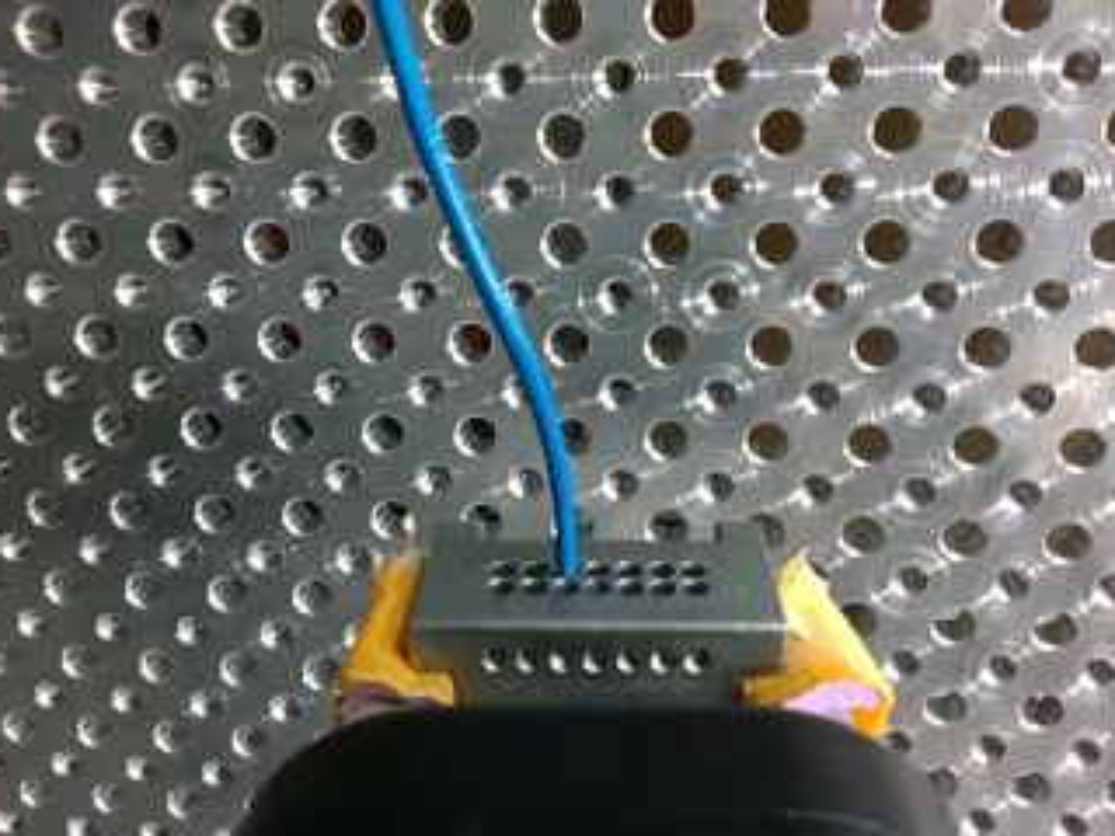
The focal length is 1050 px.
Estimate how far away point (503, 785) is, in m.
0.081
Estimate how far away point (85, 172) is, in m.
0.210
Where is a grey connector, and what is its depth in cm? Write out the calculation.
Position in the image: (597, 593)
Endpoints: (412, 614), (782, 614)
Span in the image = 782 - 412 = 370 px
Real span ~ 4.3 cm
Distance from the camera = focal length * real span / span in the image = 1050 * 4.3 / 370 = 12.2 cm
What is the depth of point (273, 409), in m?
0.224
